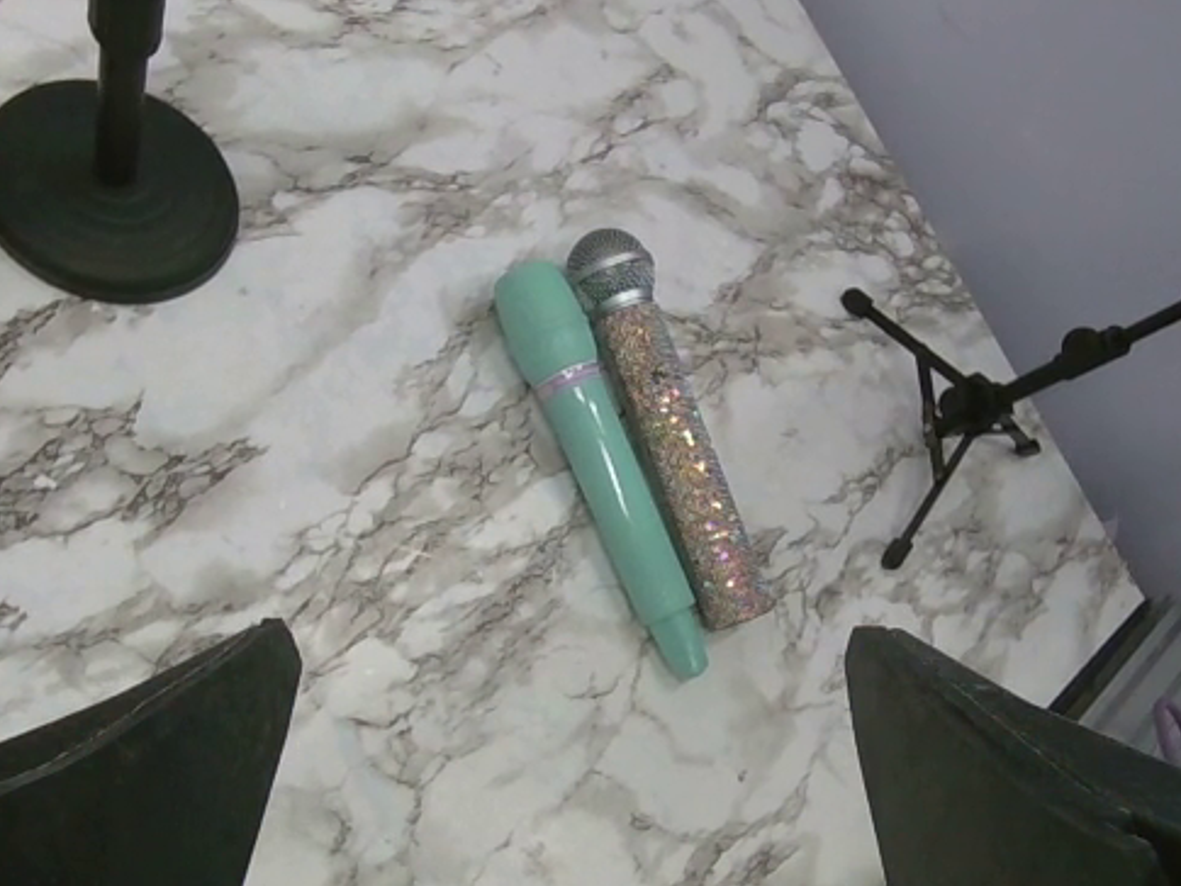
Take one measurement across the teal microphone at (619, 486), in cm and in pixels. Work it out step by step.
Real size ≈ 23.5 cm
Edges: (515, 266), (705, 666)
Size in pixels = √((705 − 515)² + (666 − 266)²) = 443 px
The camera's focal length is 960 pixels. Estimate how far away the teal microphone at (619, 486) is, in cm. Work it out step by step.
Distance from the camera = focal length × real size / size in pixels = 960 × 23.5 / 443 = 50.9 cm
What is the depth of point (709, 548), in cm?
52.2
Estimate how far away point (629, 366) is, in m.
0.525
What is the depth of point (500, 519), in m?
0.498
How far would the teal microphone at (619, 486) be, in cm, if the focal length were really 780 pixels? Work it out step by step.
Distance from the camera = focal length × real size / size in pixels = 780 × 23.5 / 443 = 41.4 cm
